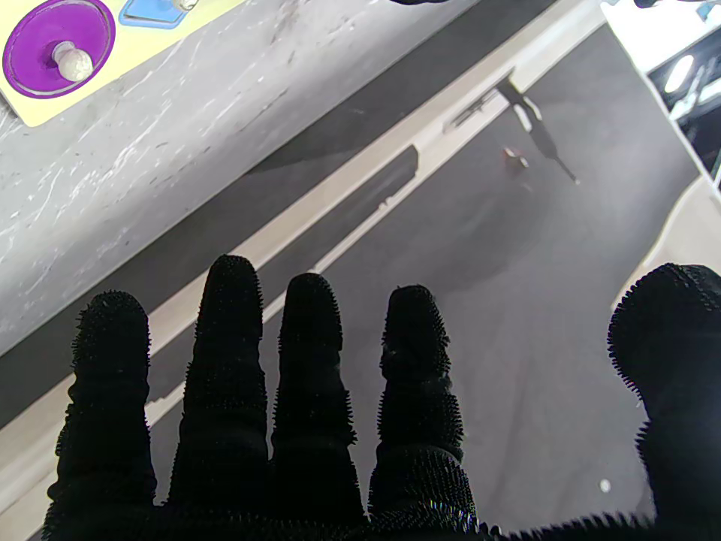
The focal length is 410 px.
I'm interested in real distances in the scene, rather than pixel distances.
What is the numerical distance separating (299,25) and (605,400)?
79.6 cm

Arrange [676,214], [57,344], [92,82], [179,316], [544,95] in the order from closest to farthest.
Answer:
[92,82] < [57,344] < [179,316] < [544,95] < [676,214]

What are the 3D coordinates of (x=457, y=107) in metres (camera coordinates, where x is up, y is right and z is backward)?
(0.284, 0.164, -0.749)

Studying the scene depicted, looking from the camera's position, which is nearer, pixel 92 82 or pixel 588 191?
pixel 92 82

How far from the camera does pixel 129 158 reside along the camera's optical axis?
27.2cm

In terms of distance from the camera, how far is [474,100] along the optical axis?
30.39 inches

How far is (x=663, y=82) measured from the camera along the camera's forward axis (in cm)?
381.1

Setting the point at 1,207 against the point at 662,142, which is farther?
the point at 662,142

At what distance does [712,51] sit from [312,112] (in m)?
4.292

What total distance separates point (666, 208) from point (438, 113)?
0.605m

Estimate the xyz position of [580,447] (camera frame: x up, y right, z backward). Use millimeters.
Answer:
(-299, 366, -740)

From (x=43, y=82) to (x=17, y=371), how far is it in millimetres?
351

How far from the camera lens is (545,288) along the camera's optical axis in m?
0.776

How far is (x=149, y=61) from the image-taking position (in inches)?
8.18

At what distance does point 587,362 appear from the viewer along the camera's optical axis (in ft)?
2.582

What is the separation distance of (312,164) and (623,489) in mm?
768

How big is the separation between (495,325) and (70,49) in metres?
0.675

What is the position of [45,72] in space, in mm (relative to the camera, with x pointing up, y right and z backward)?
(82, -129, -153)

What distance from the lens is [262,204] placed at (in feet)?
1.794

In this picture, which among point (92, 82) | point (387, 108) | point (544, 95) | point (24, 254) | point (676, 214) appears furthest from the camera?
point (676, 214)

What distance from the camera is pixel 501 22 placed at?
842mm

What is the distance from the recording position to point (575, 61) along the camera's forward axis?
36.63 inches
